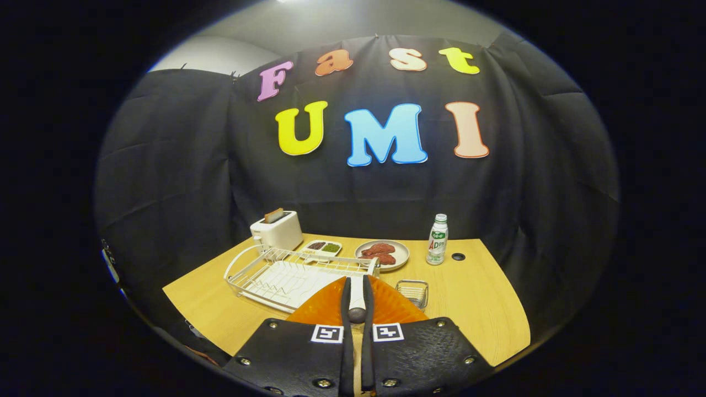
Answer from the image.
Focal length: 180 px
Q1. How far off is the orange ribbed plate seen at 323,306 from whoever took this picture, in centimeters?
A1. 9.2 centimeters

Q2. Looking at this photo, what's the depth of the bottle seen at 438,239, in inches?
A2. 20.4 inches

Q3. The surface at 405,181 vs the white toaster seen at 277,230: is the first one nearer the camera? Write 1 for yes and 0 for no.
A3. 0

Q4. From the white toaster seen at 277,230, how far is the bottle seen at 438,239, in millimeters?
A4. 566 millimeters

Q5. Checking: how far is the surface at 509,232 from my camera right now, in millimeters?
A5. 661 millimeters

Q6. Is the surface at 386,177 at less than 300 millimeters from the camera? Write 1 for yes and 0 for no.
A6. 0

